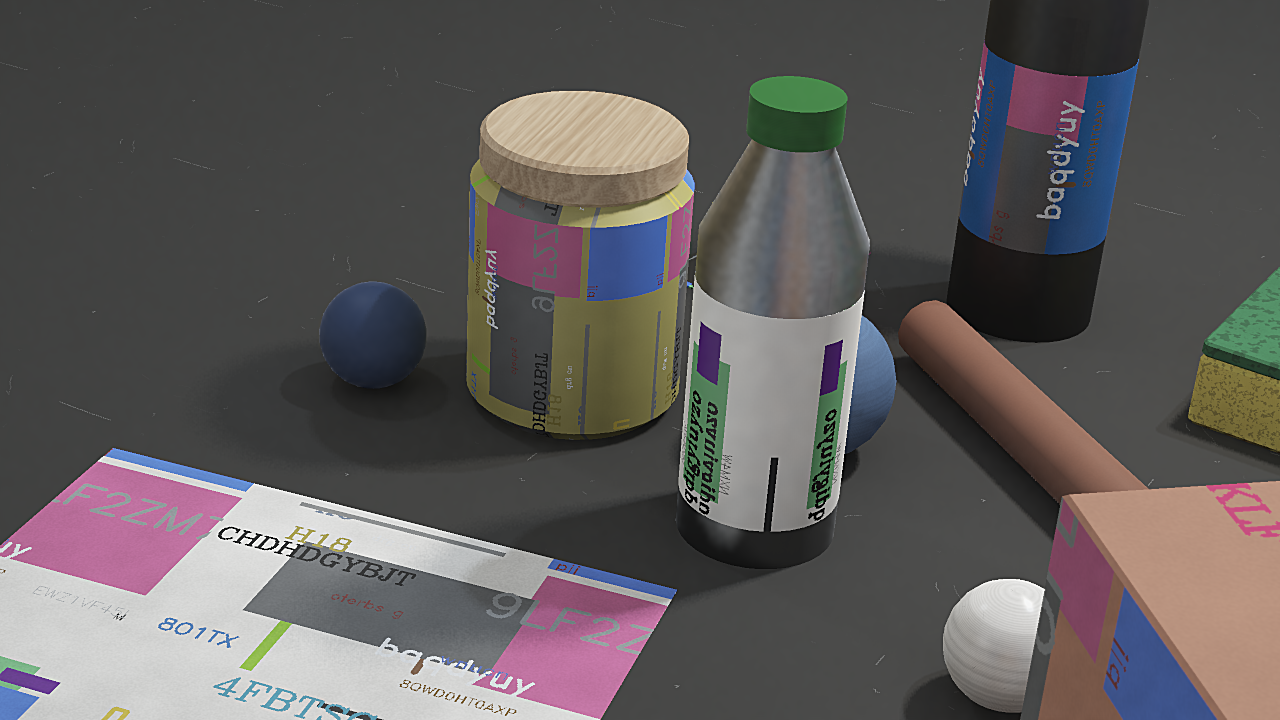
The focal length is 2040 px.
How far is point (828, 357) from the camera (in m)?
0.643
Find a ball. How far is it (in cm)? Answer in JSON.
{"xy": [372, 335], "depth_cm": 74.1}
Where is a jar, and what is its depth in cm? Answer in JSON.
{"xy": [578, 263], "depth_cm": 70.0}
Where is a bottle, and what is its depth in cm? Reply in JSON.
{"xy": [774, 337], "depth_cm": 63.4}
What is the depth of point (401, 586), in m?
0.655
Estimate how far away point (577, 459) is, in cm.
73.0
